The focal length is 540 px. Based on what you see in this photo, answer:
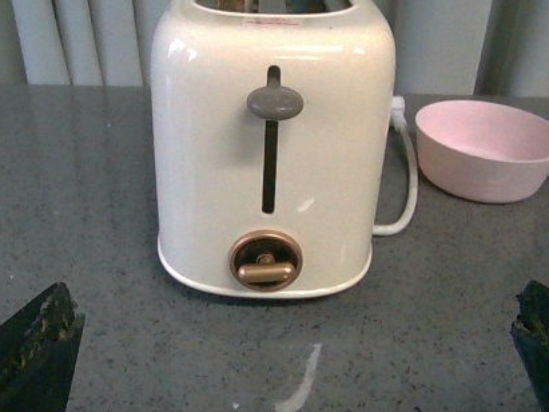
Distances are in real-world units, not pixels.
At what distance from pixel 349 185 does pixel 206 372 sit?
0.12 meters

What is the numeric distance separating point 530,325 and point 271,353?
207 millimetres

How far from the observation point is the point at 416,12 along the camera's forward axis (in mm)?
601

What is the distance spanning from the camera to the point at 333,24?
0.25 m

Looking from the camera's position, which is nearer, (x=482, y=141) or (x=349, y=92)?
(x=349, y=92)

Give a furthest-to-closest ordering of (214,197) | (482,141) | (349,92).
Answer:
(482,141) → (214,197) → (349,92)

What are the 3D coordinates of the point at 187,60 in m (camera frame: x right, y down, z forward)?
(-0.040, -0.067, 0.243)

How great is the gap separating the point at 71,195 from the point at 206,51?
0.23 meters

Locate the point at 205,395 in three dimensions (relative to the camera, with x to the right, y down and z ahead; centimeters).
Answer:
(-3.5, 9.3, 26.6)

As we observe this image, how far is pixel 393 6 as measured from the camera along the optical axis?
62.9 cm

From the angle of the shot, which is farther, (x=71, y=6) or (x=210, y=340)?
(x=71, y=6)

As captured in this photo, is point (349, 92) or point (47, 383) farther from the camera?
point (349, 92)

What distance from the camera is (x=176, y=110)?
25.5 centimetres

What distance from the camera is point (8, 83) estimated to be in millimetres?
630

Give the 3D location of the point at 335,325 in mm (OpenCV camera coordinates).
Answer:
(35, 68, 311)

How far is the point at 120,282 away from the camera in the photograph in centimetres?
33.1

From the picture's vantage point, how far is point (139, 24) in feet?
1.93

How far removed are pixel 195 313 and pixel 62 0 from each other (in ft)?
1.40

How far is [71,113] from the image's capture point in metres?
0.55

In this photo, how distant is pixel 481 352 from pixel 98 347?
208 millimetres

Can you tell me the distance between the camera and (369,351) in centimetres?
29.7

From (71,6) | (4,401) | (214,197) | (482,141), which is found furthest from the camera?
(71,6)

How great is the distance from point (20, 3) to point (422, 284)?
51.4cm
